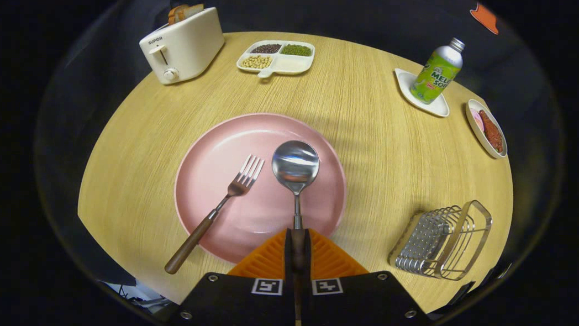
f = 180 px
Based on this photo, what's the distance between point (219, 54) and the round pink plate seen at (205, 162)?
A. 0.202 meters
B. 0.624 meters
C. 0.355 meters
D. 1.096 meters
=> C
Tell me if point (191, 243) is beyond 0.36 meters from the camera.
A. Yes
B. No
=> B
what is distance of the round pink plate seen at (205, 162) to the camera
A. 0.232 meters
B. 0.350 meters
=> A
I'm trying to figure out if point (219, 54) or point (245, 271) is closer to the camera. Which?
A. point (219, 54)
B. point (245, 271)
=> B
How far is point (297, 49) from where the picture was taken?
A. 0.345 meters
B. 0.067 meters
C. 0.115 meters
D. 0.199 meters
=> A
